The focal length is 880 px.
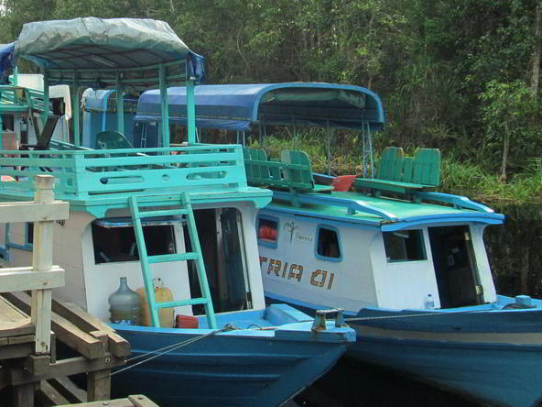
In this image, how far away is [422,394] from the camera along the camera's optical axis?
10256 mm

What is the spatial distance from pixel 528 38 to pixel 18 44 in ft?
67.6

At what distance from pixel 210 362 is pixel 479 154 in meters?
21.8

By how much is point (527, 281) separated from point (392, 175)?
4.79m

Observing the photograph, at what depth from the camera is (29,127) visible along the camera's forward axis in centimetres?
1561

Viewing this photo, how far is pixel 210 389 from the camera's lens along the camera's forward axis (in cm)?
809

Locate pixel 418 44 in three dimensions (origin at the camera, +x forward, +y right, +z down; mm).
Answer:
(30776, 5195, -5580)

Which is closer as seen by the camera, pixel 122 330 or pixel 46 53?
pixel 122 330

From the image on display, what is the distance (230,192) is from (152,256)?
1116 millimetres

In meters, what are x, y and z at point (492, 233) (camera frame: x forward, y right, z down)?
(21.32, 5.38, 0.72)

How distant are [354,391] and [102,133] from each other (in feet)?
15.3

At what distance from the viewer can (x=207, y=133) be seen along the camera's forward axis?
32940 mm

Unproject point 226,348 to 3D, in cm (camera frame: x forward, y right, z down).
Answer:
(777, -39, 129)

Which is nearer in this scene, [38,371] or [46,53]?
[38,371]

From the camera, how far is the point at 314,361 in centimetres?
764

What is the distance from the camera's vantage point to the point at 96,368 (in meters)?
6.59

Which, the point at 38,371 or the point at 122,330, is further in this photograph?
the point at 122,330

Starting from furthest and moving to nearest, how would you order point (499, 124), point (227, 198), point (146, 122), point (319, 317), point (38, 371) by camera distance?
point (499, 124) > point (146, 122) > point (227, 198) > point (319, 317) > point (38, 371)

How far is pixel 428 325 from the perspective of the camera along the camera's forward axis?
9217 mm

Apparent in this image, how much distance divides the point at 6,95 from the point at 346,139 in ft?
50.6

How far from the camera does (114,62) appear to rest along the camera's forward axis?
11737 mm

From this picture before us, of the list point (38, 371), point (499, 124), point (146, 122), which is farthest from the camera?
point (499, 124)

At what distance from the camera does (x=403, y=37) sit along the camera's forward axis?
31229mm
